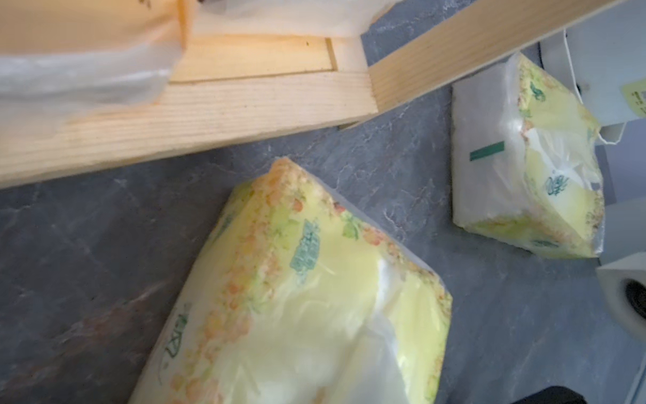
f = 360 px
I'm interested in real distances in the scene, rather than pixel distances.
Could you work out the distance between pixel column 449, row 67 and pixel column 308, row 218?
0.082 m.
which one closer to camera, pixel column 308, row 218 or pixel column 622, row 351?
Pixel column 308, row 218.
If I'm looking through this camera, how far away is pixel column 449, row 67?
0.152 m.
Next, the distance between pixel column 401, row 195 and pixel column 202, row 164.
0.123 m.
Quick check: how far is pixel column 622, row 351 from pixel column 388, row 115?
0.386 m.
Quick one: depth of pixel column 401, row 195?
0.221 m.
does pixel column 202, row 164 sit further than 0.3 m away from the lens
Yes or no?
No.
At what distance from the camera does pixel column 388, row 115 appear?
0.223 m.
